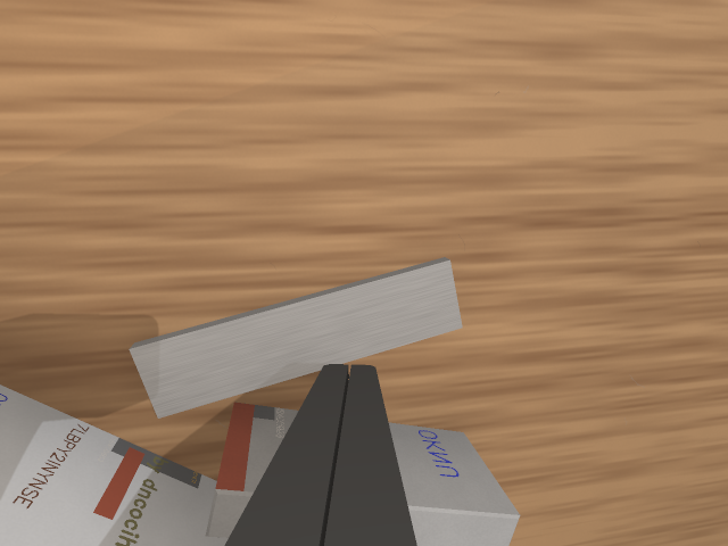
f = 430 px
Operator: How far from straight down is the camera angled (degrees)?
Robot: 17
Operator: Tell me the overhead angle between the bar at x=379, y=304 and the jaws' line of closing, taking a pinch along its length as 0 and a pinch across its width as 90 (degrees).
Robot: 13
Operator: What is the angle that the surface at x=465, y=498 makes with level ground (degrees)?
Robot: 90
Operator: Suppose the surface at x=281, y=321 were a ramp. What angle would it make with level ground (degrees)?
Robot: 0
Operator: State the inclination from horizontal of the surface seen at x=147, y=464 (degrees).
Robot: 90
